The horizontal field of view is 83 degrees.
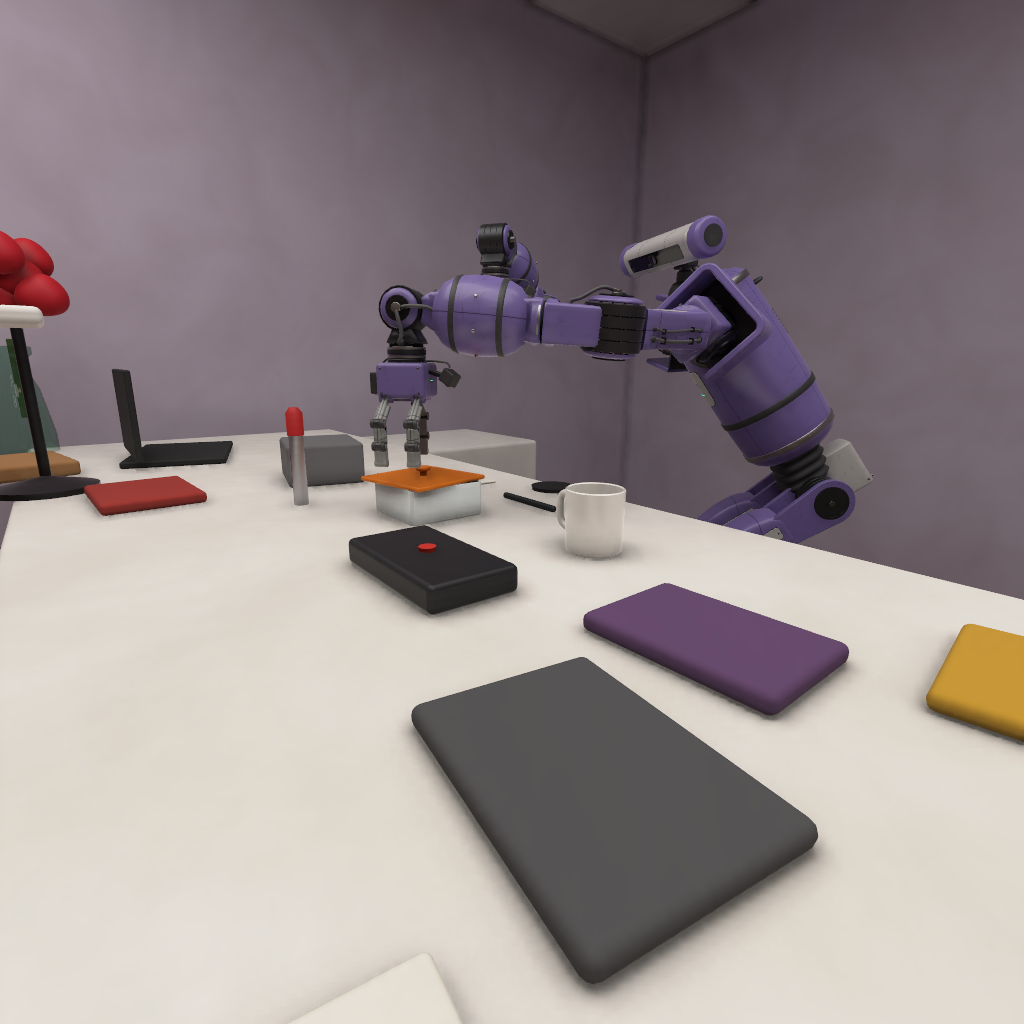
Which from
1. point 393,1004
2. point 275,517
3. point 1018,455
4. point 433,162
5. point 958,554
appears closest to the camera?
point 393,1004

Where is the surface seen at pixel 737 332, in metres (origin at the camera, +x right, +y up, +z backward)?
(0.474, 0.377, -1.216)

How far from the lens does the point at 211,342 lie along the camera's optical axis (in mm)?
2279

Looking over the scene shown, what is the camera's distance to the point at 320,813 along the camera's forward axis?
1.126ft

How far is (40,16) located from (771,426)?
2525 mm

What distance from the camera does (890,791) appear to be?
0.363 m

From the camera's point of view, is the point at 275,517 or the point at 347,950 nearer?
the point at 347,950

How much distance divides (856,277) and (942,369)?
1.850 feet

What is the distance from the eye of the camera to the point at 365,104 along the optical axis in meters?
2.451

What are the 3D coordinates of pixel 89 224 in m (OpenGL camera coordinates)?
(-1.449, 0.986, -1.986)

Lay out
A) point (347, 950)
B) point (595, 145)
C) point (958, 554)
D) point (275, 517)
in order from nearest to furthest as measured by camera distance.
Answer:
1. point (347, 950)
2. point (275, 517)
3. point (958, 554)
4. point (595, 145)

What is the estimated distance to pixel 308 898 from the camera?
28.9 cm

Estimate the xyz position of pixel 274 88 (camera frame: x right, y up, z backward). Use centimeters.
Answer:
(-91.8, 163.7, -223.7)

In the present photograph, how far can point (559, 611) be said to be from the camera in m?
0.624

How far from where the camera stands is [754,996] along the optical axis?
0.803ft

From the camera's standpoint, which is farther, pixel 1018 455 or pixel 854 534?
pixel 854 534

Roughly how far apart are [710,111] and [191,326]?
2.806m

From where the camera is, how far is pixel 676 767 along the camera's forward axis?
0.357 metres

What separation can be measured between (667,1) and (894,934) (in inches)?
146.69

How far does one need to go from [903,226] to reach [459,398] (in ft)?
6.925

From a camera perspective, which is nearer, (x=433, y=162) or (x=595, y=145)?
(x=433, y=162)

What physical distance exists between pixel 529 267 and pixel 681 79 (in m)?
2.680

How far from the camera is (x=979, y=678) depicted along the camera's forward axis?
1.509 ft
